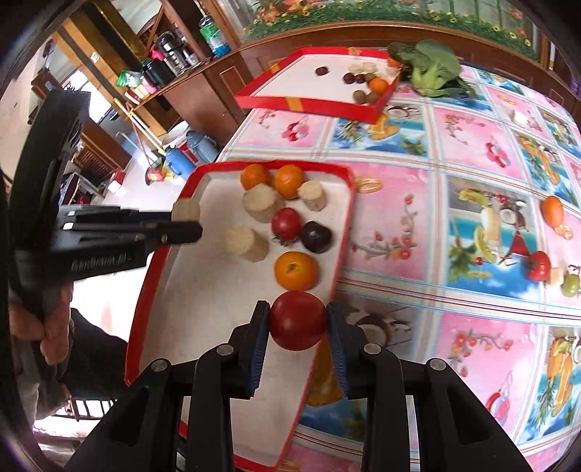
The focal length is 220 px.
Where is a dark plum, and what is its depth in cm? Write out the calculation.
Location: (316, 237)
Opposite edges: (300, 230), (332, 246)
Span in the image = √((332 - 300)² + (246 - 230)²) = 36 px
Real span ≈ 3.1 cm
Distance = focal length · real span / span in the image = 220 · 3.1 / 36 = 18.9 cm
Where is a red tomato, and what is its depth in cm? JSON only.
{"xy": [298, 320], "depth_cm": 10.7}
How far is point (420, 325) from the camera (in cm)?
15.8
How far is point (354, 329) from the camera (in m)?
0.095
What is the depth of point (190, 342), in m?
0.205
